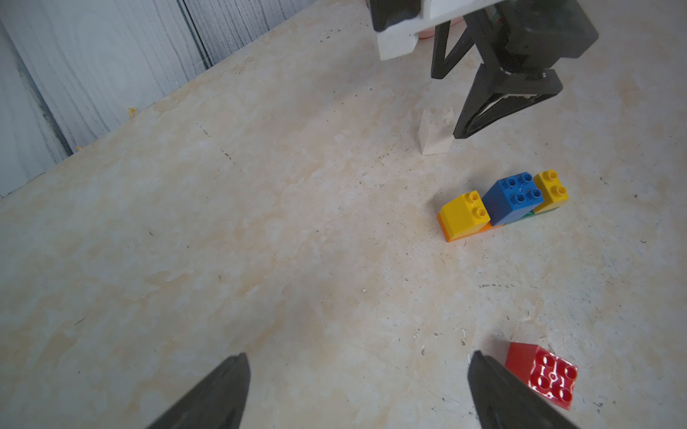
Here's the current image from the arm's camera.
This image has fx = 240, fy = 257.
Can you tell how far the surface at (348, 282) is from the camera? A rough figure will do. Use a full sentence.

Along the camera's viewing axis, the surface at (348, 282) is 10 inches out.

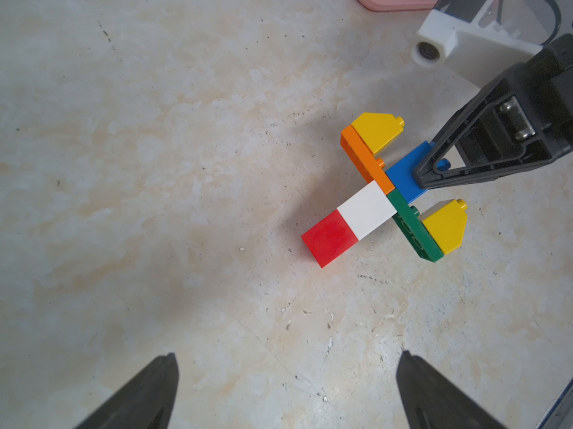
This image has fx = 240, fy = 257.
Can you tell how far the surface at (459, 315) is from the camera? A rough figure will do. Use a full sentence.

Along the camera's viewing axis, the surface at (459, 315) is 10 inches out.

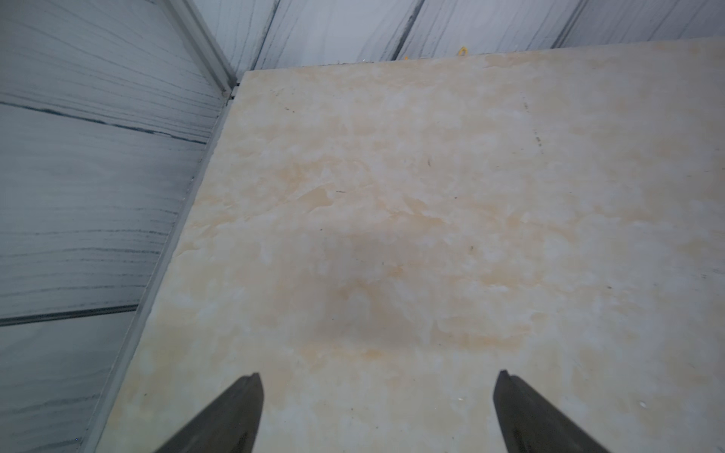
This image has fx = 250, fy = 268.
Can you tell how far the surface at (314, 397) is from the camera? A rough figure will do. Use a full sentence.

Along the camera's viewing axis, the surface at (314, 397) is 8 inches out.

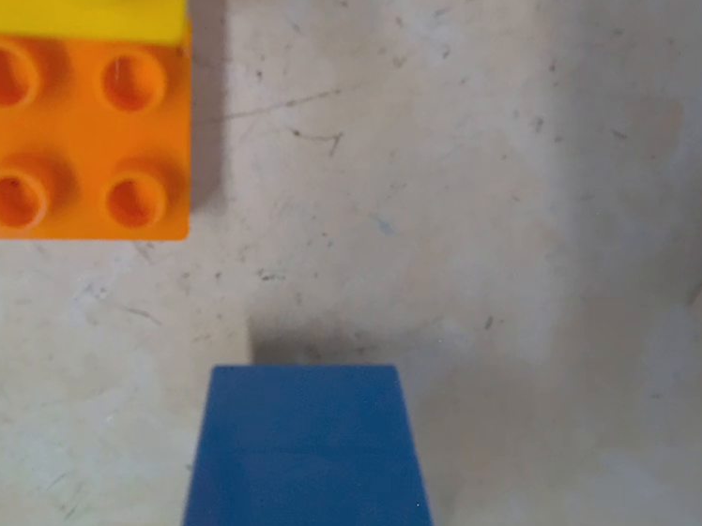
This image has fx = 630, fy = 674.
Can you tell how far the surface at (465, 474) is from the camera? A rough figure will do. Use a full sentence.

Along the camera's viewing axis, the surface at (465, 474) is 6 inches out.

